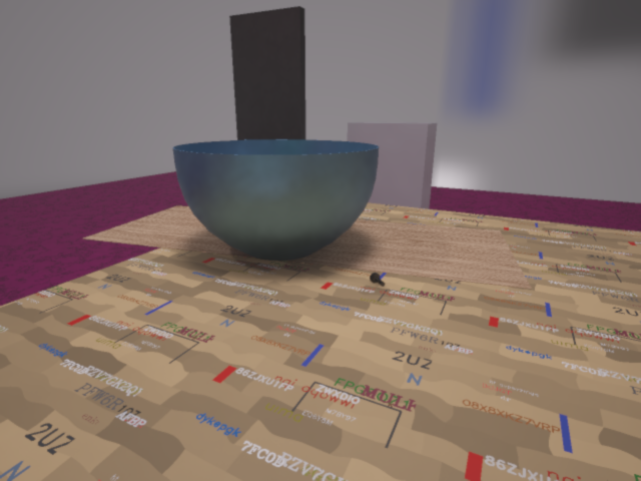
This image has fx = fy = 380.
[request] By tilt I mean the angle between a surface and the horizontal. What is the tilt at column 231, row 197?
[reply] About 78 deg.
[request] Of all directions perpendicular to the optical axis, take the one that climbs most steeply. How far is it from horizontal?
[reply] About 72 deg.
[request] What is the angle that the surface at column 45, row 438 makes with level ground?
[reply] About 0 deg.
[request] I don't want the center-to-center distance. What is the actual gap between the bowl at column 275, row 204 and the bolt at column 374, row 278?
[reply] About 66 millimeters.
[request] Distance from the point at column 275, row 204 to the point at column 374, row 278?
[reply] About 134 millimeters.
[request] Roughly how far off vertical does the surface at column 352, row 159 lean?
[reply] About 1 deg.
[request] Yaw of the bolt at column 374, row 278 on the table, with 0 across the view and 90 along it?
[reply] About 69 deg.
